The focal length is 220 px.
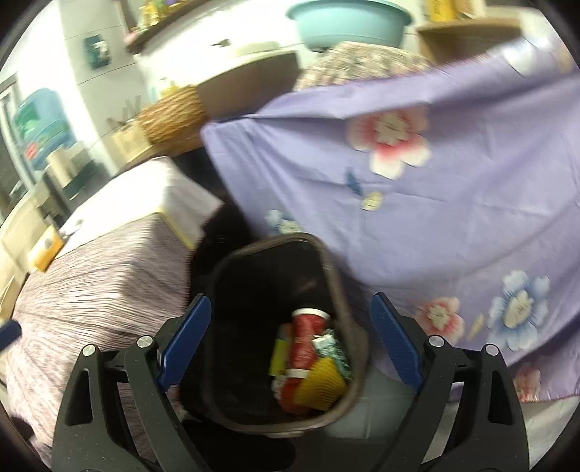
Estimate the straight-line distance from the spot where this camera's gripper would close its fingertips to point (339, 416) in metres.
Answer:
0.168

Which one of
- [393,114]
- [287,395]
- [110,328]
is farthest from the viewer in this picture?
[287,395]

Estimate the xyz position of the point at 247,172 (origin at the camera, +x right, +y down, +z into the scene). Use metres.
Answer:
(-0.109, -0.158, 0.545)

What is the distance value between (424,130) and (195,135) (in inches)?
21.37

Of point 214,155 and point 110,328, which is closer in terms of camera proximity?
point 110,328

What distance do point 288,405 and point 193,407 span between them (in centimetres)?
21.2

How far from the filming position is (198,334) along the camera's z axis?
0.092 m

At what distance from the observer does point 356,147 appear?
0.384m

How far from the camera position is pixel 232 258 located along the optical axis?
0.396 m

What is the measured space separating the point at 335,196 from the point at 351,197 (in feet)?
0.122

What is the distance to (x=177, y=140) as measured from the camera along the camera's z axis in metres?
0.567

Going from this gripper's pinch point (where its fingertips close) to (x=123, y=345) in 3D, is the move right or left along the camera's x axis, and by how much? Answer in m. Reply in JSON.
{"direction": "left", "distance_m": 0.158}

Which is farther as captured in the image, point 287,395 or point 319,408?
point 287,395

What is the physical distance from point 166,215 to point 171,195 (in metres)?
0.047

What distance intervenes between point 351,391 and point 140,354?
215mm

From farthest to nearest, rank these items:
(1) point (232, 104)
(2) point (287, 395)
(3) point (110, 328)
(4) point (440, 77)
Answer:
(1) point (232, 104) > (2) point (287, 395) > (4) point (440, 77) > (3) point (110, 328)

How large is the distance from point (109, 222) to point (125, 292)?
0.214m

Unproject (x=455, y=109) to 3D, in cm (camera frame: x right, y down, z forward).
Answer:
(21.9, -16.7, 20.0)

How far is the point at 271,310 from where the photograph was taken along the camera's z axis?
20.35 inches

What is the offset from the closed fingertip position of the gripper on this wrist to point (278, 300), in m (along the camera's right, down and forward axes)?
(-0.030, 0.118, 0.379)

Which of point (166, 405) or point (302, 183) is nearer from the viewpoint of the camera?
point (166, 405)

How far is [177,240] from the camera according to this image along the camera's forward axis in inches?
10.88

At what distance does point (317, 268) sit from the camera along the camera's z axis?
0.413 m

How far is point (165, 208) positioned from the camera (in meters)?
0.267

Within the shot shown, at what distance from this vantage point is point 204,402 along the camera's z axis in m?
0.217

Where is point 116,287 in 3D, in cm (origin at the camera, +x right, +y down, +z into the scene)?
(-17.2, 5.2, 16.6)

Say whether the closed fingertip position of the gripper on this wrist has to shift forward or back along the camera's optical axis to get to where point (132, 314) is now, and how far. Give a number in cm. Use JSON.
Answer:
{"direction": "forward", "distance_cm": 3.2}
